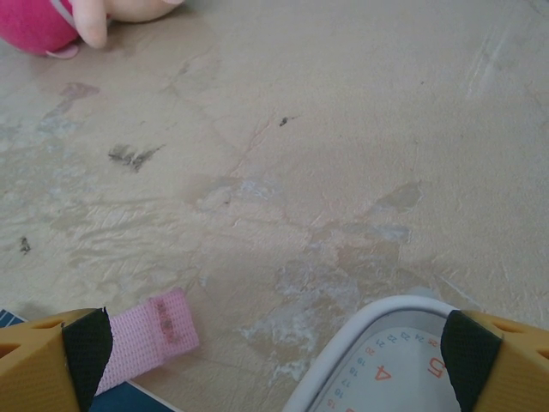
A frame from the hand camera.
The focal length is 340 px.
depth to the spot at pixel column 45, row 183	0.195 m
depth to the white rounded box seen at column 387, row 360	0.116 m
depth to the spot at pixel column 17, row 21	0.237 m
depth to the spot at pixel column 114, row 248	0.166 m
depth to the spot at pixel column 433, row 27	0.261 m
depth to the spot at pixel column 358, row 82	0.228 m
